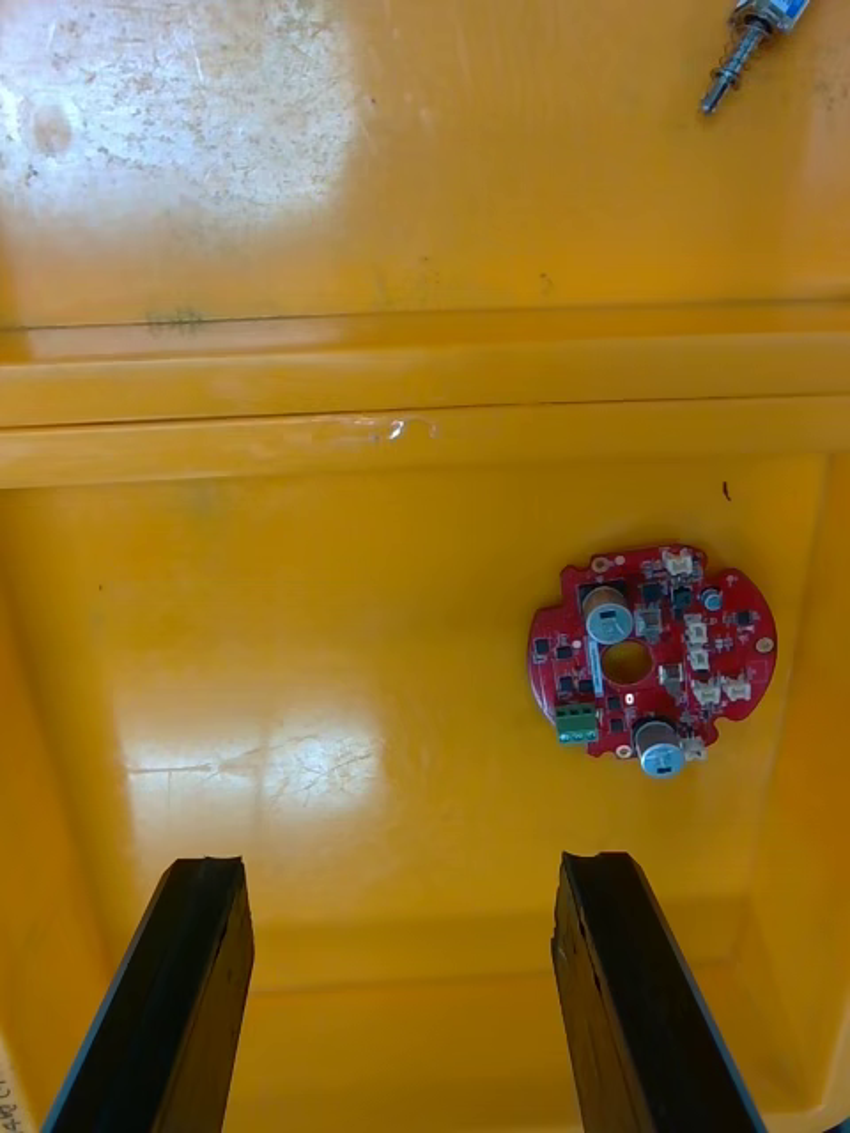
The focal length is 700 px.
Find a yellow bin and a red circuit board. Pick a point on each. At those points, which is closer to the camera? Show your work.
Yellow bin: pixel (300, 399), depth ≈ 16.9 cm
Red circuit board: pixel (703, 650), depth ≈ 25.4 cm
Comparison: 16.9 < 25.4
Closer to the camera: yellow bin
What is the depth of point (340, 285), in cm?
22.1
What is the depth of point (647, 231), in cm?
21.8
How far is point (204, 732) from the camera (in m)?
0.281
